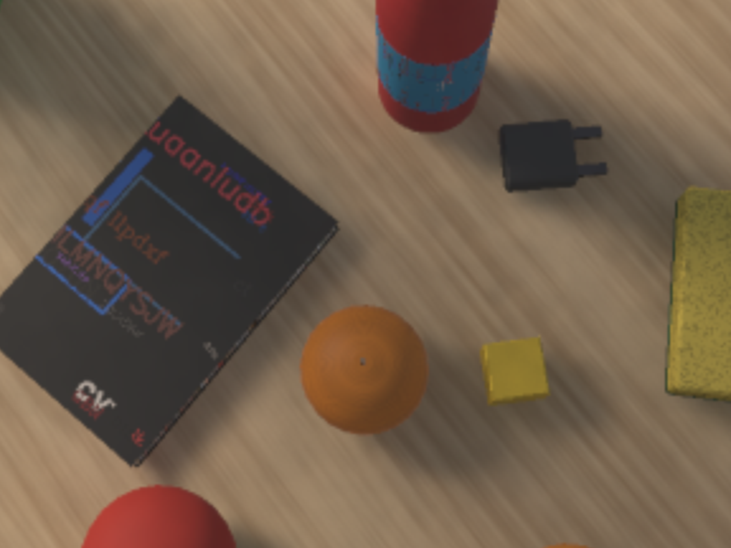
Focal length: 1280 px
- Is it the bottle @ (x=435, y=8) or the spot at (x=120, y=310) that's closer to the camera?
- The bottle @ (x=435, y=8)
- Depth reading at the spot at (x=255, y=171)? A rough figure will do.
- 725 mm
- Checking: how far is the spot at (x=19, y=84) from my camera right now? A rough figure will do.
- 756 mm
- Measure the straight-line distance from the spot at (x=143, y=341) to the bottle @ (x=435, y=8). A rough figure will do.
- 253 mm
